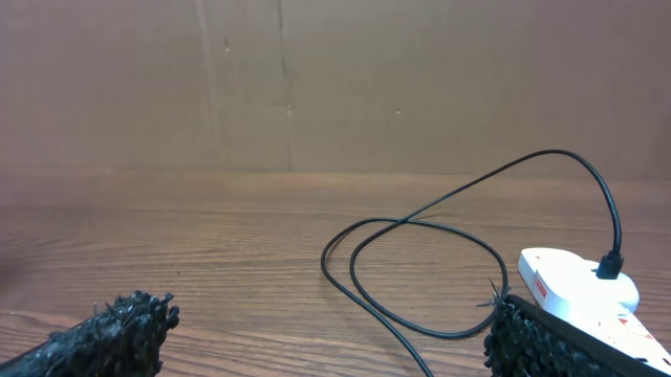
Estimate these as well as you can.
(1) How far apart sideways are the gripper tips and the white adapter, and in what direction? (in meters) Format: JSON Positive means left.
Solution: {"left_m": -0.205}
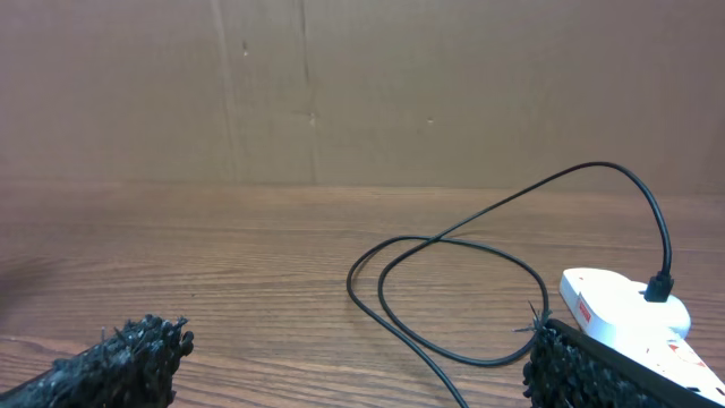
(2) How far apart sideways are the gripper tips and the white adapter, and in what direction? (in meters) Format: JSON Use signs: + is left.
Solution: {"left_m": -0.205}
